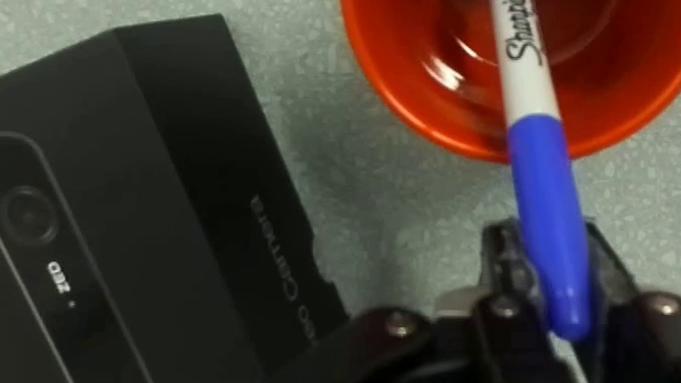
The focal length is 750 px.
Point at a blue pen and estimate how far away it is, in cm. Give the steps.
Position in the image: (553, 227)
Edges: (507, 131), (561, 122)
Size in the image = sqrt((561 - 507)^2 + (131 - 122)^2) = 55 px
Actual size: about 1.2 cm
Distance from the camera = focal length * actual size / size in the image = 750 * 1.2 / 55 = 16.4 cm
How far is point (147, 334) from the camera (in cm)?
22.7
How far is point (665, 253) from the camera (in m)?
0.268
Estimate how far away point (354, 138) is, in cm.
27.7
